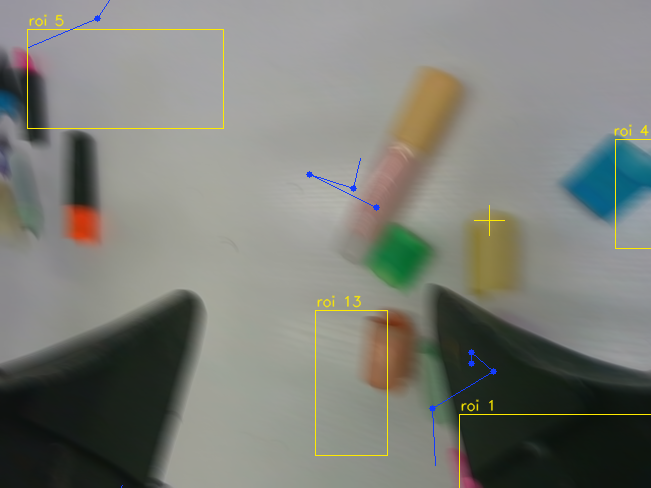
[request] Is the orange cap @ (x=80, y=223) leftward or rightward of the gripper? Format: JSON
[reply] {"estimate": "left"}
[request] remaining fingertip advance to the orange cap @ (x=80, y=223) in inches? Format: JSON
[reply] {"estimate_in": 7}
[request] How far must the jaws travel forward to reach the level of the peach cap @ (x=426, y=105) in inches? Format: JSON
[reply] {"estimate_in": 4}
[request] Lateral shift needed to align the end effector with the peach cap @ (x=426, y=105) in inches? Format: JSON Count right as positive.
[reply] {"right_in": 2}
